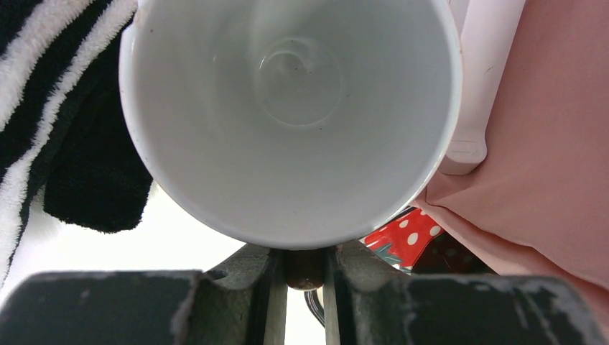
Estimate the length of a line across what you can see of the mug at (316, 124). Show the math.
Physical size ≈ 7.7 cm
Opposite edges: (127, 124), (454, 124)
Size in the image = 454 - 127 = 327 px
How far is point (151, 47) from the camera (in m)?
0.069
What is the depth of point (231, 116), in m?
0.108
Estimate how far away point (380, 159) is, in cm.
9.5
